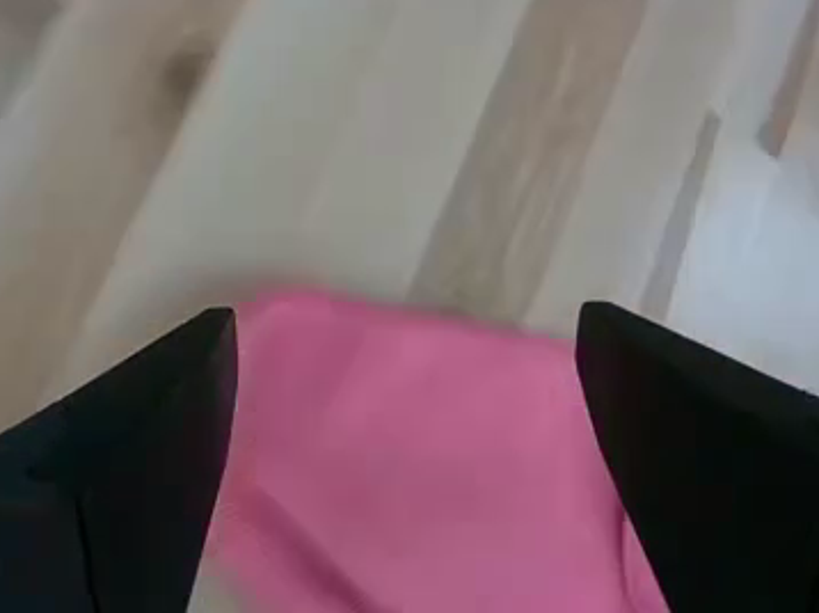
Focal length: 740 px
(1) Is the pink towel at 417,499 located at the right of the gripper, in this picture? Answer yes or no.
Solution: Yes
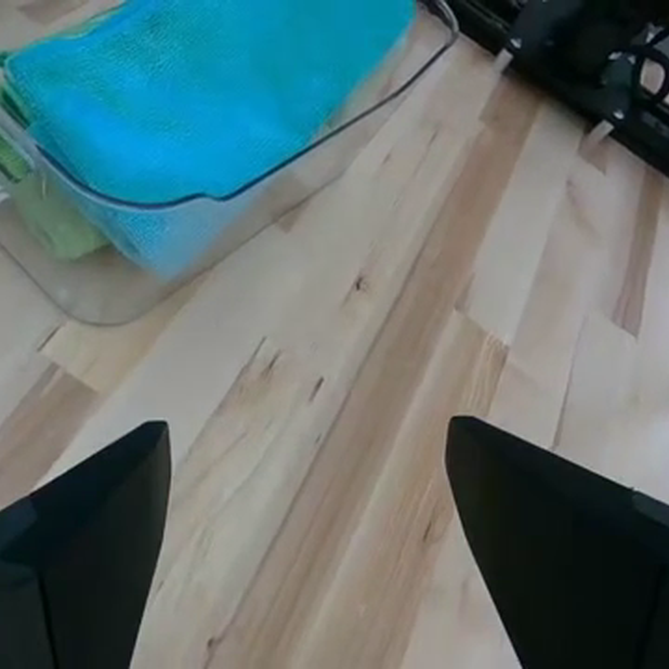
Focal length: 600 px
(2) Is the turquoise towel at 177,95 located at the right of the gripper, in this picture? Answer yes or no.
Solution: No
